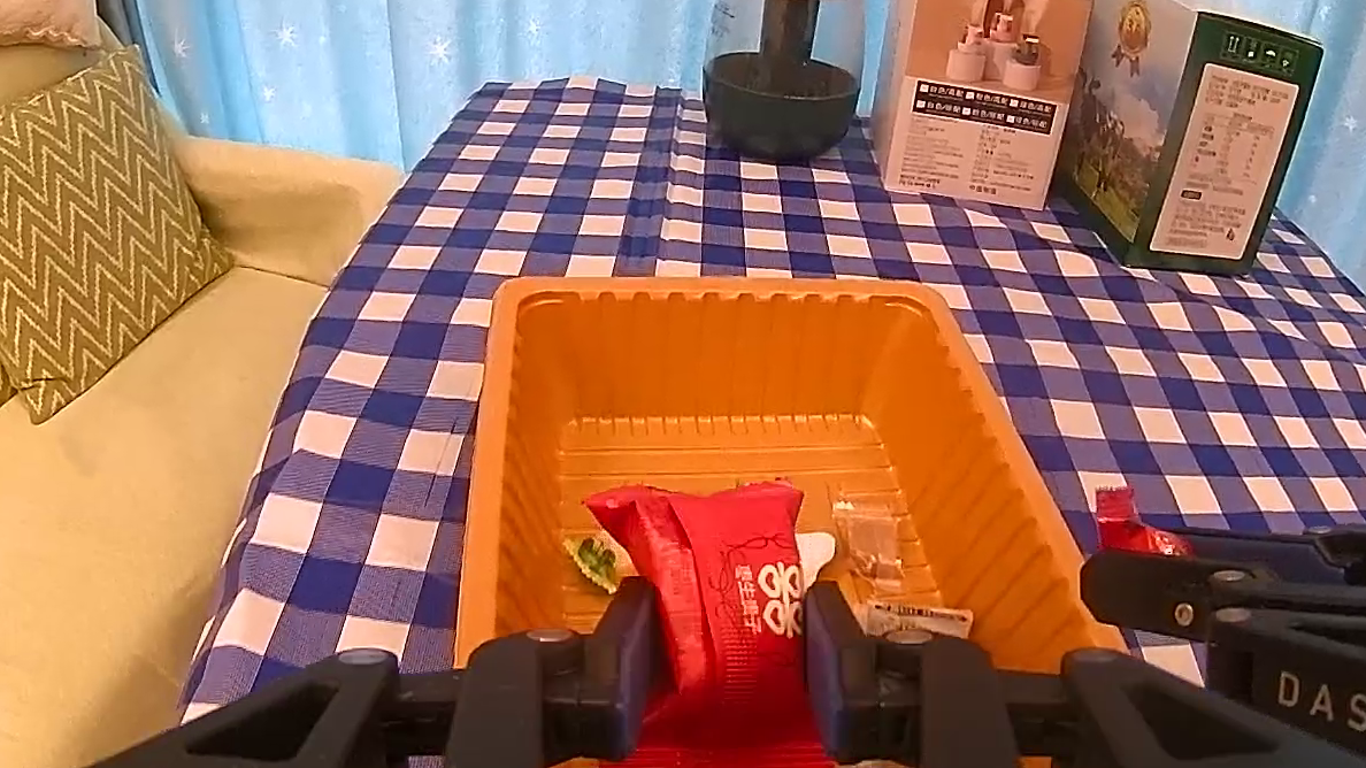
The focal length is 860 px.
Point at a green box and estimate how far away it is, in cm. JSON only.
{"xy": [1188, 110], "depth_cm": 51.5}
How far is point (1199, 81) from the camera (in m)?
0.501
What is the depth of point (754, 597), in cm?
14.6
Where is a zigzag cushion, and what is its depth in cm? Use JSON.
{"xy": [63, 204], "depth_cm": 80.6}
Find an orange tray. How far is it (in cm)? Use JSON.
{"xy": [689, 385], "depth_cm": 41.5}
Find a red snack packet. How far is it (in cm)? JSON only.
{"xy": [728, 717], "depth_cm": 14.1}
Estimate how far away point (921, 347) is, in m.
0.404
